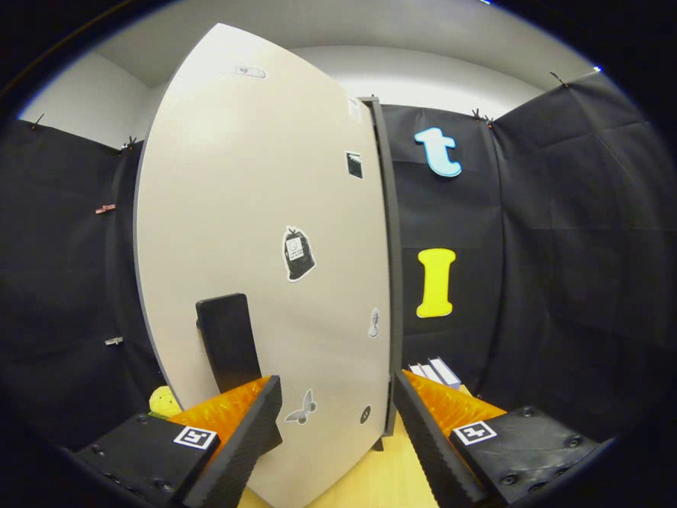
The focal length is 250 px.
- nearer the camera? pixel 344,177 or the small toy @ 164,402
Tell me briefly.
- Looking at pixel 344,177 and the small toy @ 164,402, the camera sits closer to pixel 344,177.
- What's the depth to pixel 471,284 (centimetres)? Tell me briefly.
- Pixel 471,284 has a depth from the camera of 94.0 centimetres.
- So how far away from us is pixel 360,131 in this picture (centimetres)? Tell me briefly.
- The estimated depth of pixel 360,131 from the camera is 36.9 centimetres.
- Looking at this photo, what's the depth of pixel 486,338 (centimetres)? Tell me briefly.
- Pixel 486,338 sits 94.5 centimetres from the camera.
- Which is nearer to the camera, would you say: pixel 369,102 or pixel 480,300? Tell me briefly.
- The nearer to the camera, of pixel 369,102 and pixel 480,300, is pixel 369,102.
